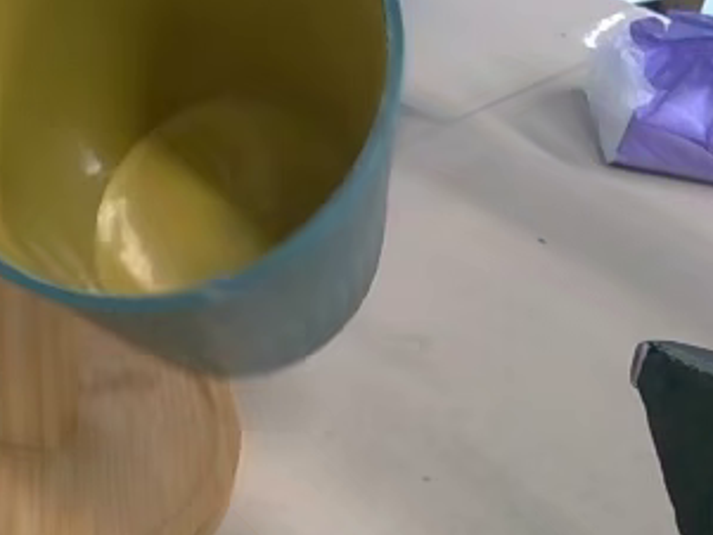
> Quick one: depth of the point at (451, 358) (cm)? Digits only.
33.5
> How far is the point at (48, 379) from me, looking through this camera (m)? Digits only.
0.241
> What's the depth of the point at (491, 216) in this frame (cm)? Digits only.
42.4
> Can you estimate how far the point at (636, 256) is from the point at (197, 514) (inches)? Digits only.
9.4
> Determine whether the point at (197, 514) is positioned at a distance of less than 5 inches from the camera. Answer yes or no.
No.
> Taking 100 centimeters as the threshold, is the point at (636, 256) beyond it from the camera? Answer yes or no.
No.
